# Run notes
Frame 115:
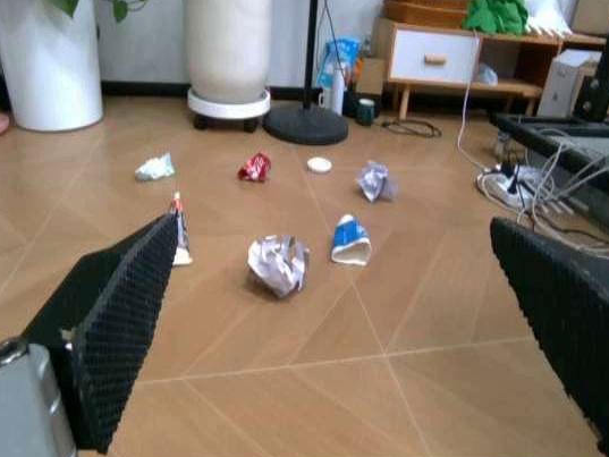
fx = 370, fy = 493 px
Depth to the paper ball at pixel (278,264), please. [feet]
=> 2.7
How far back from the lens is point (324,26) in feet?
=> 6.8
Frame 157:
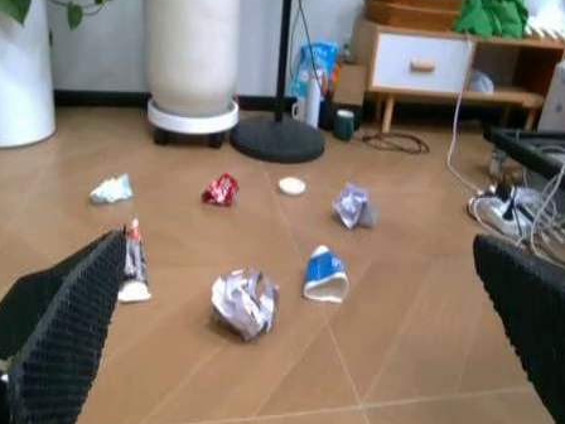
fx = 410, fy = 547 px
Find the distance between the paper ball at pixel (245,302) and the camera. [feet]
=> 2.7
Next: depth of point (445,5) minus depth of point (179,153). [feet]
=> 1.1
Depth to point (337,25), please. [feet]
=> 7.2
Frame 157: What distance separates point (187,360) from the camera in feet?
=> 2.6
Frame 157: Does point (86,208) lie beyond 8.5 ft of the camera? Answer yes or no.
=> No.
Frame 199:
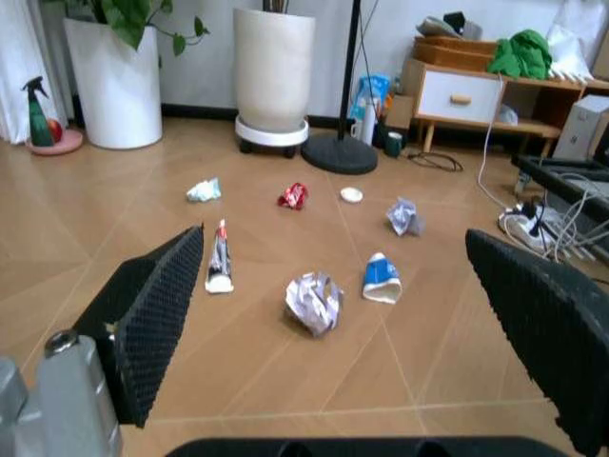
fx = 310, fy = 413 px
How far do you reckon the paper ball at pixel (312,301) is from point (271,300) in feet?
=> 0.5
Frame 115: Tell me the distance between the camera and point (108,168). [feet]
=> 4.2
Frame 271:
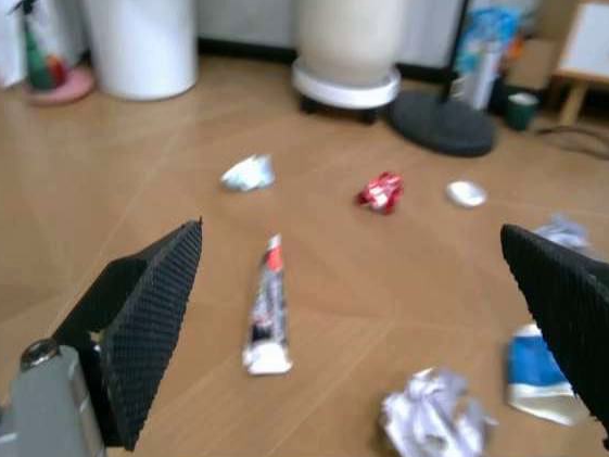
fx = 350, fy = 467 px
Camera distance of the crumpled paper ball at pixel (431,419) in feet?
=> 1.5
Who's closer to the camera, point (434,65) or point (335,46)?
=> point (335,46)
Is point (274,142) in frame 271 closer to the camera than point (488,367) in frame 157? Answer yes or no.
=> No.
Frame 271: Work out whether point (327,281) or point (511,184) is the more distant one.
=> point (511,184)
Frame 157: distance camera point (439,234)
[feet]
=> 4.4
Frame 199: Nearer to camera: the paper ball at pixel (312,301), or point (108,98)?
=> paper ball at pixel (312,301)
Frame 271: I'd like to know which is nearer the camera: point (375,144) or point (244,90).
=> point (375,144)
